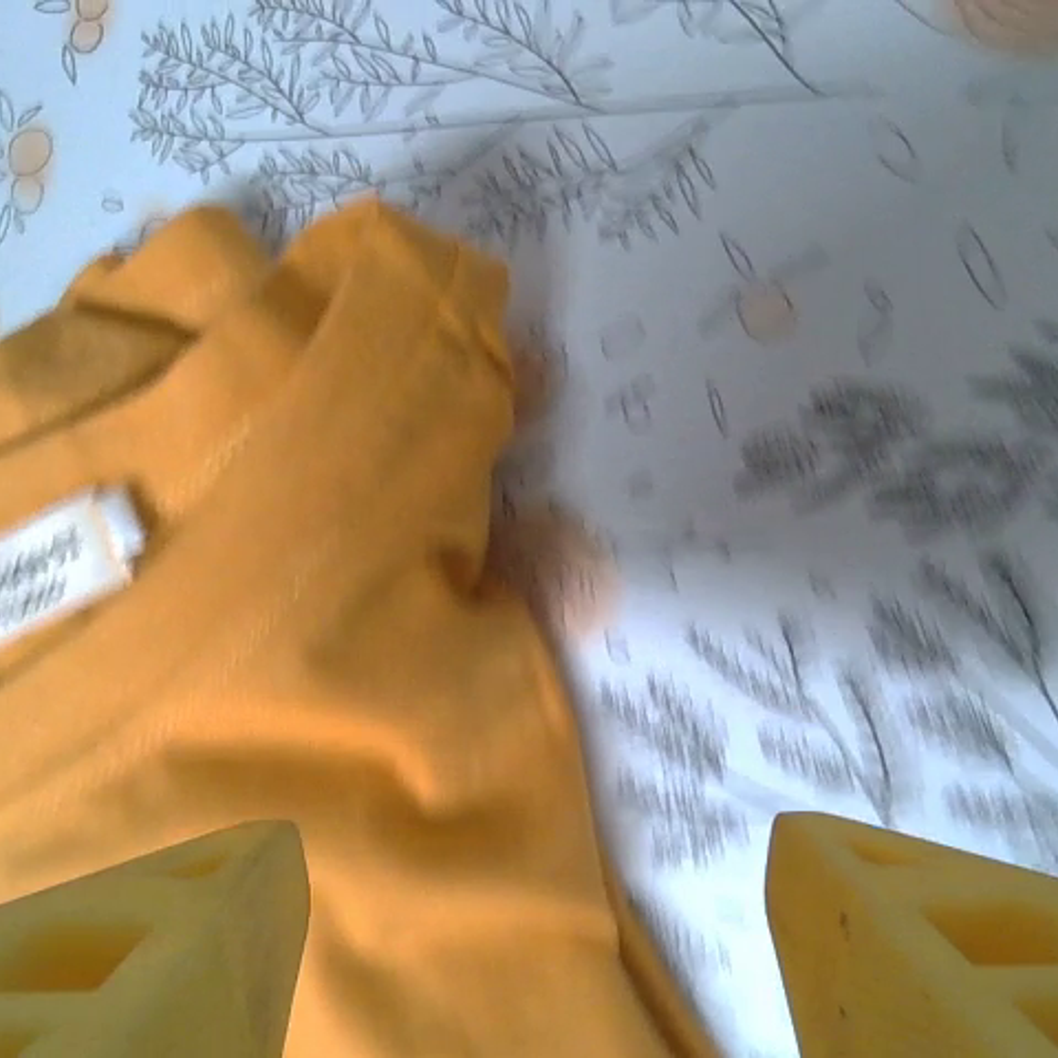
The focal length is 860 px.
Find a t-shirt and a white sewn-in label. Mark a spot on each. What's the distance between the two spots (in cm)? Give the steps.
T-shirt: pixel (311, 660), depth ≈ 14.1 cm
White sewn-in label: pixel (42, 571), depth ≈ 14.8 cm
Offset across the image ≈ 5.1 cm
Depth offset = 14.8 - 14.1 = 0.7 cm
Straight-line distance = sqrt(offset across the image^2 + depth offset^2) = sqrt(5.1^2 + 0.7^2) = 5.1 cm
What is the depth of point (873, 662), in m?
0.146
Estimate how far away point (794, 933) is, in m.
0.087
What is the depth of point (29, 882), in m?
0.150
